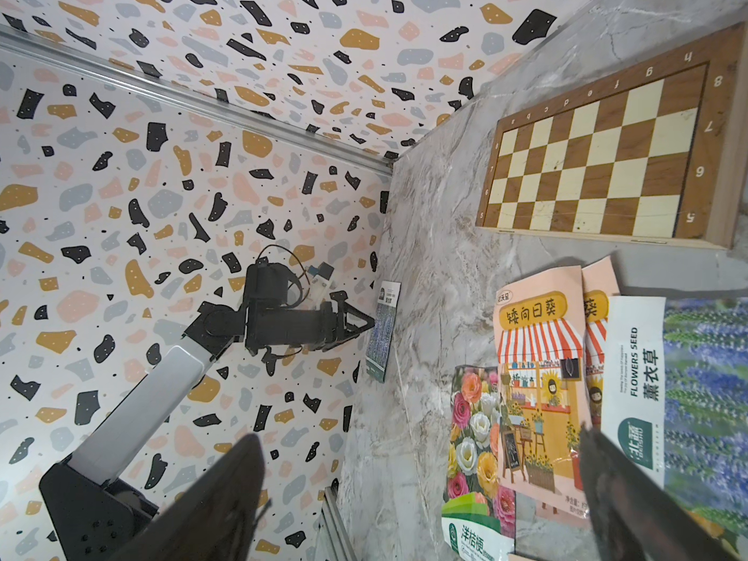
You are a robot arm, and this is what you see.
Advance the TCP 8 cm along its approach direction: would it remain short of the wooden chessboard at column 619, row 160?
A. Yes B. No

A

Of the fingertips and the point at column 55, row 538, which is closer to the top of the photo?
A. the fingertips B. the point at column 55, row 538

A

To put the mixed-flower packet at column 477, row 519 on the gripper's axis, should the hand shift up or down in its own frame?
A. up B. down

B

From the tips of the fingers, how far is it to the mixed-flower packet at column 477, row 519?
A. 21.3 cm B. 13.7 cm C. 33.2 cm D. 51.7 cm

C

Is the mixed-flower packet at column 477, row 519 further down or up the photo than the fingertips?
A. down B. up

A

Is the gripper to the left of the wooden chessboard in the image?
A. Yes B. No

A

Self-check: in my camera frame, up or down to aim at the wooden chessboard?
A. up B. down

A

